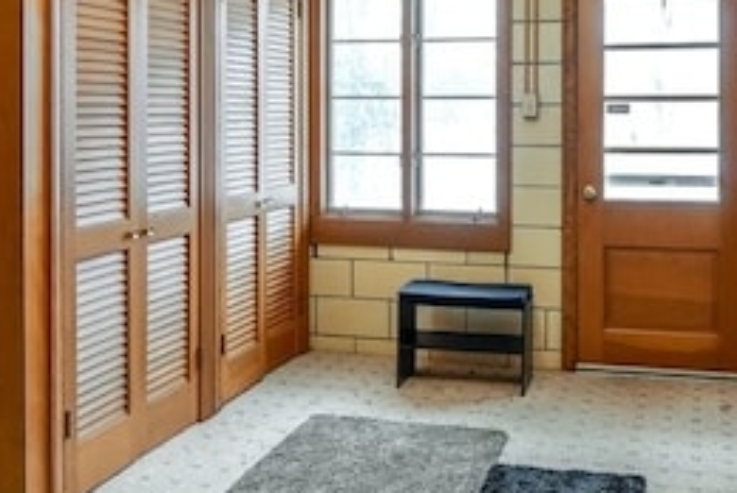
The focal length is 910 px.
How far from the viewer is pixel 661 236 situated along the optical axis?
437 centimetres

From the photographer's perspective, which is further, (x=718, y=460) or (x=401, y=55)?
(x=401, y=55)

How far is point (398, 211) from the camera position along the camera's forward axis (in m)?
4.86

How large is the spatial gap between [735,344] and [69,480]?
2945mm

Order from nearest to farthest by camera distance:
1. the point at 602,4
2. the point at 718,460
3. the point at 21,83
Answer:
the point at 21,83 → the point at 718,460 → the point at 602,4

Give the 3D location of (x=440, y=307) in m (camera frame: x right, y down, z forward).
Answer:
(0.38, 0.29, 4.68)

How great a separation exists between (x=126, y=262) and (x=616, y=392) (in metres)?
2.27

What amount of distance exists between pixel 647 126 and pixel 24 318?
285cm

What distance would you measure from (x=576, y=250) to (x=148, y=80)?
2198 mm

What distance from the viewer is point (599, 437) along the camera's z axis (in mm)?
3778

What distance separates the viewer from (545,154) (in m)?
4.51

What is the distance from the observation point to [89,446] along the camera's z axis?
11.3 feet

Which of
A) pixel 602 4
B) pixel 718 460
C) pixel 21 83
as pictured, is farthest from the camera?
pixel 602 4

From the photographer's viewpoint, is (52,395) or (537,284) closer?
(52,395)

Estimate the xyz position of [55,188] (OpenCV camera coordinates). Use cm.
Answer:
(-101, -21, 315)

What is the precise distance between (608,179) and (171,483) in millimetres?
2378

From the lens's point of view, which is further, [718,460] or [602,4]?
[602,4]

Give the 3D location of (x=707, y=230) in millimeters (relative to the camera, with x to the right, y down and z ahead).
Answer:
(1649, -72, 4287)

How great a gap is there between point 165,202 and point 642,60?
2311 mm

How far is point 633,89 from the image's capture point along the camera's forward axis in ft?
14.2

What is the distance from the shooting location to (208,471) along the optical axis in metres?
3.63

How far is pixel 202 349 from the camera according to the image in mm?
4153

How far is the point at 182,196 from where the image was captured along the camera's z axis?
3.93 meters
